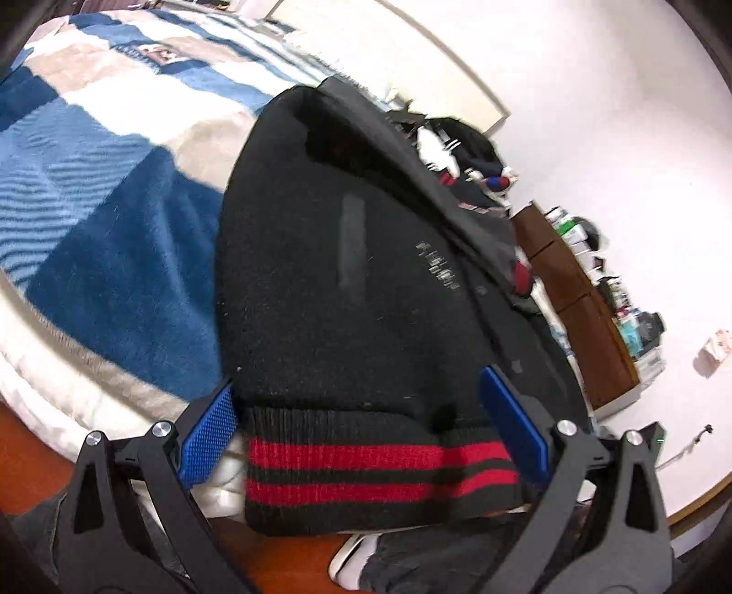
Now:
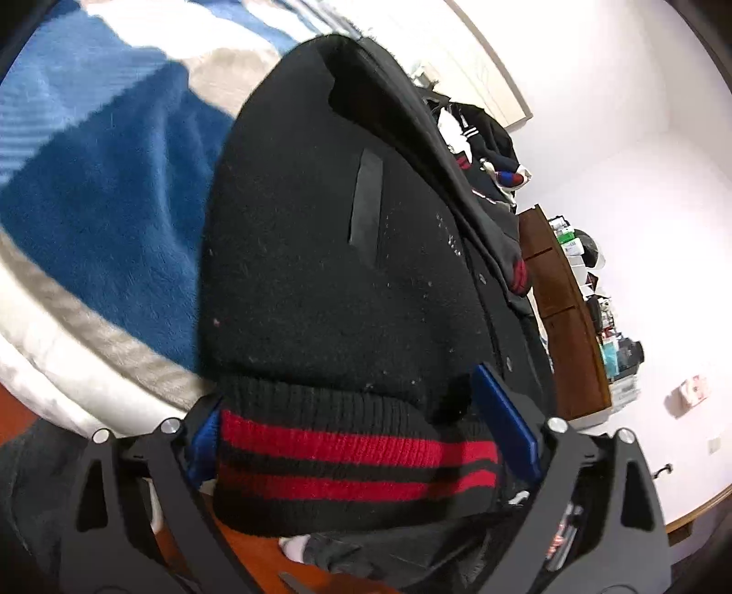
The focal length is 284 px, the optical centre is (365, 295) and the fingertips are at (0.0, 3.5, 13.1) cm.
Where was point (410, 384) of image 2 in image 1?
[406, 399]
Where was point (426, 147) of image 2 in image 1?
[403, 176]
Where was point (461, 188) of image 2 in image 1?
[445, 208]
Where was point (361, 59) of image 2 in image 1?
[326, 106]
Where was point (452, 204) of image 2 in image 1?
[439, 225]
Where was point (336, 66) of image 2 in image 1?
[306, 117]
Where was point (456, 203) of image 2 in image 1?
[443, 223]
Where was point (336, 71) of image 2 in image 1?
[307, 122]
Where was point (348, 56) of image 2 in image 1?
[314, 105]
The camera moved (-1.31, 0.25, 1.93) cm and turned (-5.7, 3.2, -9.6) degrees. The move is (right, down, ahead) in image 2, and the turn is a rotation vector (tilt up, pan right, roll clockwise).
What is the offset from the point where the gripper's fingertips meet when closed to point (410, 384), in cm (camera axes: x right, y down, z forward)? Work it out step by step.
Same point in image 1: (406, 399)
Lens distortion: small
With the camera's turn undone = (406, 399) rotated by (5.7, -3.2, 9.6) degrees = (374, 372)
Shift in x = 374 − 410 = -36 px
Pixels from centre = 374 − 365 = 9 px
Depth = (focal length × move right − pixels from centre × move ahead) / shift = (284 × (-1.31) − 9 × 1.93) / (-36) = (-372.04 − 17.37) / (-36) = -389.41 / (-36) = 10.8 cm
Right of the camera = (x − centre x) × depth / focal length = (410 − 365) × 10.8 / 284 = 1.7 cm
Down from the camera = (y − centre y) × depth / focal length = (384 − 295) × 10.8 / 284 = 3.4 cm
From the fingertips = (right, down, depth) − fingertips = (1.7, 3.4, 10.8) − (0.0, 3.5, 13.1) = (1.7, -0.1, -2.3) cm
Is that point where the fingertips would close? yes
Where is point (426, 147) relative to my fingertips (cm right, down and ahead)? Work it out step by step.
Same point in image 1: (403, 176)
Lens distortion: too large to triangulate
Estimated depth ≈ 26.1 cm
Right of the camera ≈ 6.3 cm
Down from the camera ≈ -15.3 cm
From the fingertips = (right, down, depth) − fingertips = (6.3, -15.3, 26.1) − (0.0, 3.5, 13.1) = (6.3, -18.8, 13.0) cm
Is that point where the fingertips would close? no
